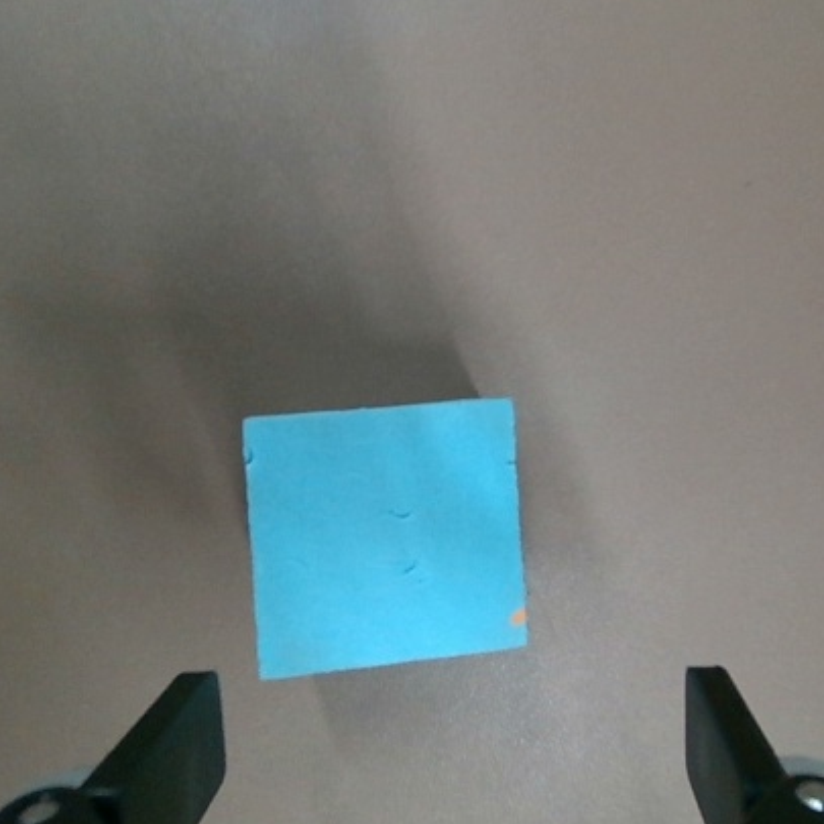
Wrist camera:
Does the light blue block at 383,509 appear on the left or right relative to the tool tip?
I'm going with left.
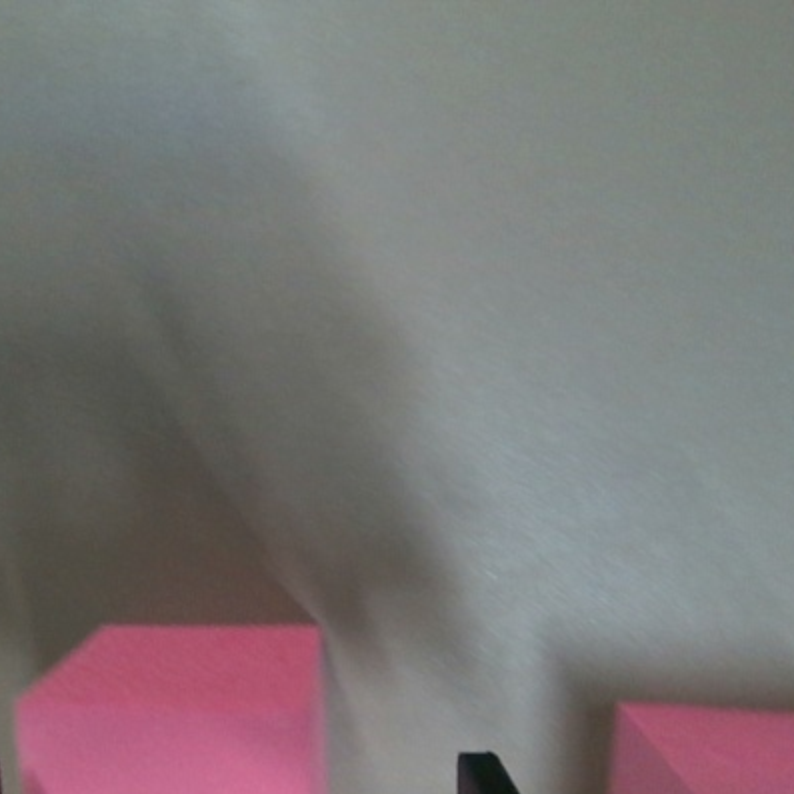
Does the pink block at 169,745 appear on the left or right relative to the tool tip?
I'm going with left.
